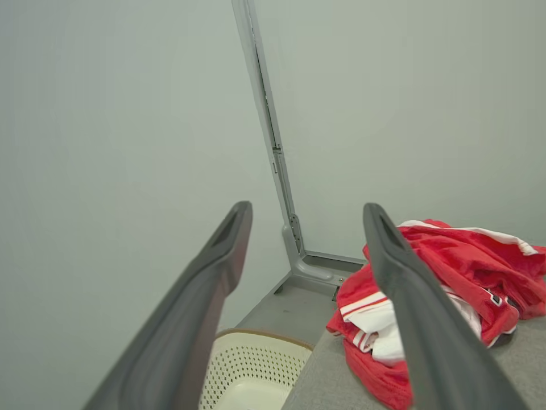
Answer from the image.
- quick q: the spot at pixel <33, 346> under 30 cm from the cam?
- nope
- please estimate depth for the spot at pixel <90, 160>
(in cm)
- 51.5 cm
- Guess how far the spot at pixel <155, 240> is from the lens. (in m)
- 0.619 m
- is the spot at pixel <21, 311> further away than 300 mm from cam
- yep
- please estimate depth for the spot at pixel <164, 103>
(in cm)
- 60.4 cm
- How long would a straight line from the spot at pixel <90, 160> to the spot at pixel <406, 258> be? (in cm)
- 57.9 cm
